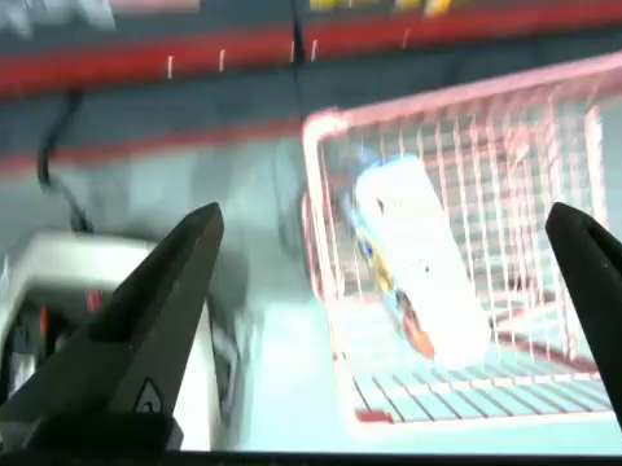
For this image, determine the depth of pixel [410, 228].
[A] 43.7 cm [B] 95.9 cm
Answer: A
Please determine whether pixel [163, 146] is closer to the camera than the pack located at [416, 271].
[A] No [B] Yes
Answer: A
Check whether pixel [393, 84] lies at a greater depth than pixel [38, 61].
[A] Yes [B] No
Answer: A
Estimate how far from the lens pixel [298, 106] is.
[A] 100.1 cm [B] 29.0 cm [C] 53.9 cm [D] 15.6 cm
Answer: A
Please tell me the depth of pixel [112, 141] as seen from the camera.
[A] 49.0 cm [B] 100.6 cm [C] 423.2 cm [D] 206.3 cm
Answer: B
